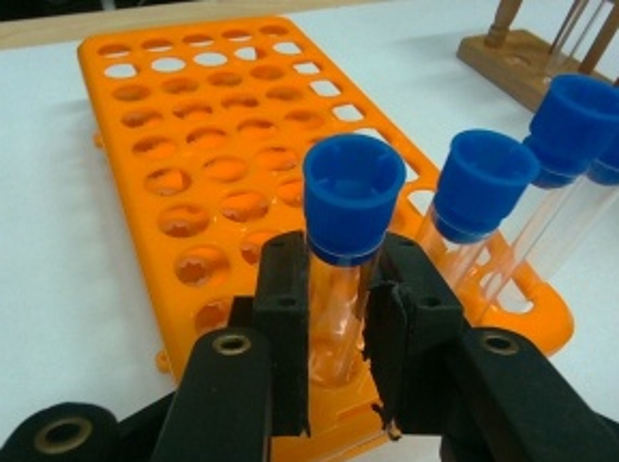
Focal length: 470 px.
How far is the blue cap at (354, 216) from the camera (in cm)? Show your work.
True span ≈ 2.0 cm
Edges: (354, 135), (354, 264)
Span in the image = 264 − 135 = 129 px
Depth = focal length × true span / span in the image = 470 × 2.0 / 129 = 7.3 cm
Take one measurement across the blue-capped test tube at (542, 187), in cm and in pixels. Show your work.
True span ≈ 6.3 cm
Edges: (482, 299), (599, 83)
Span in the image = √((599 − 482)² + (299 − 83)²) = 246 px
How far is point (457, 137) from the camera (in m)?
0.089
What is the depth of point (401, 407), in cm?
7.9
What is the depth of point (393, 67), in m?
0.355
